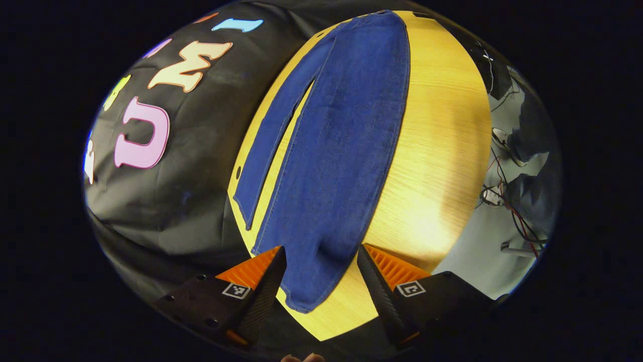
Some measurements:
Operator: Of the two, pixel [452, 161] and the jeans located at [341, 151], which is closest to the camera?
Robot: pixel [452, 161]
Operator: What depth would a depth sensor at the camera report for pixel [238, 282]? I need it in centimetres. Leave out the unit.
Robot: 7.5
Operator: Please report the distance between the lens and pixel [404, 160]. I need it in centimetres. Leave out the unit.
Robot: 12.8
Operator: For this image, is pixel [248, 117] less than 150 centimetres away from the camera? Return a boolean.
Robot: true
Operator: Work out how far pixel [451, 222] is from the camera's viewpoint. I need it in centimetres. Leave out the unit.
Robot: 8.7
Operator: Give me the depth of pixel [228, 217]. I need it in centimetres. Leave out the unit.
Robot: 76.4
